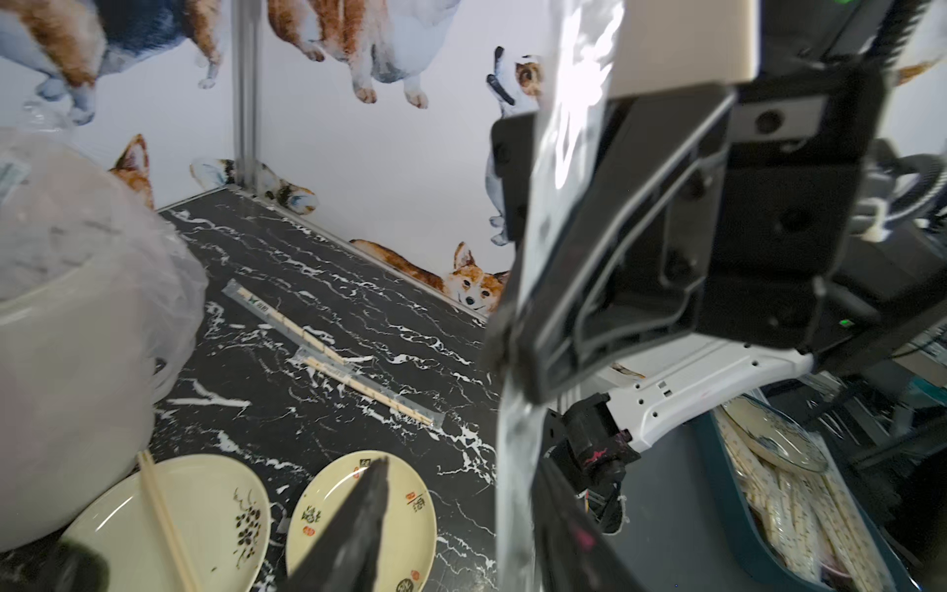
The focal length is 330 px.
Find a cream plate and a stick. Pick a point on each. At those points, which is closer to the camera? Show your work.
Cream plate: pixel (215, 494), depth ≈ 32.1 cm
Stick: pixel (310, 360), depth ≈ 46.4 cm
Comparison: 32.1 < 46.4
Answer: cream plate
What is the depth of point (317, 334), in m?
0.50
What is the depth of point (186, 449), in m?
0.34
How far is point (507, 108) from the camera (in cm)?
54.5
